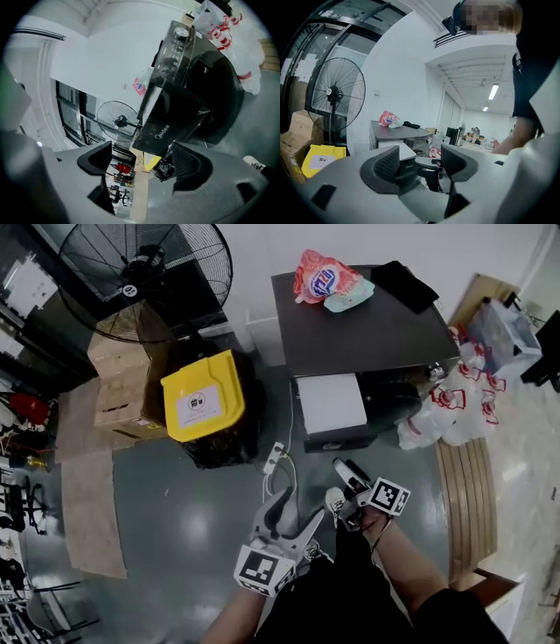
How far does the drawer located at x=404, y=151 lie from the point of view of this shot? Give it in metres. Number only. 0.35
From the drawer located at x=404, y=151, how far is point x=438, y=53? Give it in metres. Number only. 1.97
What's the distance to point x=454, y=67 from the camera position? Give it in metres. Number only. 1.74
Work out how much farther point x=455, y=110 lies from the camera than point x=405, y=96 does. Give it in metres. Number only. 2.95
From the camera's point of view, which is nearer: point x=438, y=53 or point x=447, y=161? point x=447, y=161
